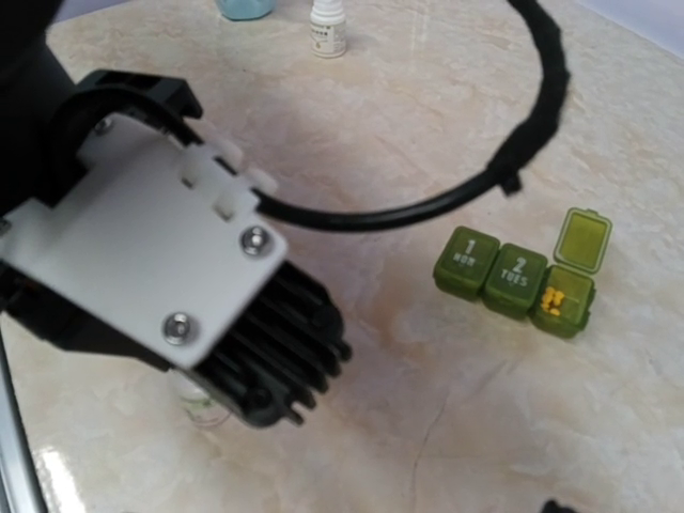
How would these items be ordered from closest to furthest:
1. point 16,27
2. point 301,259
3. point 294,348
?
point 16,27
point 294,348
point 301,259

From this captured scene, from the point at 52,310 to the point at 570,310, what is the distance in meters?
0.250

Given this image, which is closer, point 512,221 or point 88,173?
point 88,173

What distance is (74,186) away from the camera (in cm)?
13.7

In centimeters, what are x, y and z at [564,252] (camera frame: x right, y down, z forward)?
(13.5, -0.2, 30.8)

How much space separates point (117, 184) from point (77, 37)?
21.37 inches

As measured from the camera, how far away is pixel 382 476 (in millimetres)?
244

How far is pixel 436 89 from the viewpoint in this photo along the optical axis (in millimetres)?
471

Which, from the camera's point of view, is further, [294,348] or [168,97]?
[168,97]

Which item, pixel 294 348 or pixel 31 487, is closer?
pixel 294 348

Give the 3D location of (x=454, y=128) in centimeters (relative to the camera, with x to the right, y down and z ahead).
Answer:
(9.5, -10.4, 43.0)

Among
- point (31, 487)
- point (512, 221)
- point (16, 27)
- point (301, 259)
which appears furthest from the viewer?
point (512, 221)

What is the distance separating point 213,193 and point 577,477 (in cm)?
22.4

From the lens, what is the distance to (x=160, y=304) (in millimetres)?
111

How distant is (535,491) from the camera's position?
0.238m

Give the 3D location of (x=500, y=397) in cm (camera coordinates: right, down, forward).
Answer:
(8.5, 7.3, 27.2)

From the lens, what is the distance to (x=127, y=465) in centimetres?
24.4

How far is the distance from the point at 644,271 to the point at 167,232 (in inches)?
12.59

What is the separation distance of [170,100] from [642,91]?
498 mm

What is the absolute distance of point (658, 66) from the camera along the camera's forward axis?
52.7 cm

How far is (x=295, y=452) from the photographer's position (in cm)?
25.2

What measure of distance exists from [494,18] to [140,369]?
53.4cm

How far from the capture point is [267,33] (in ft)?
1.789
